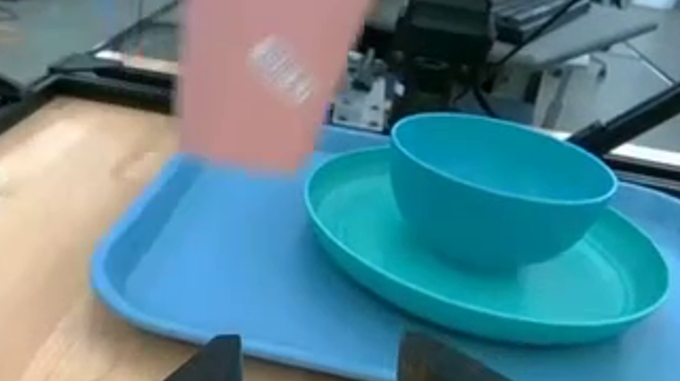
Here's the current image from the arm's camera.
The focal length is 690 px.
1. In this photo, would you say the bowl seen at (x=479, y=214) is down or up from the plate seen at (x=568, y=301)?
a) up
b) down
a)
2. Does a move to the right take the gripper toward the bowl seen at (x=479, y=214)?
a) Yes
b) No
a)
3. Is the tool center point of the end effector to the left of the plate seen at (x=568, y=301)?
a) No
b) Yes
b)
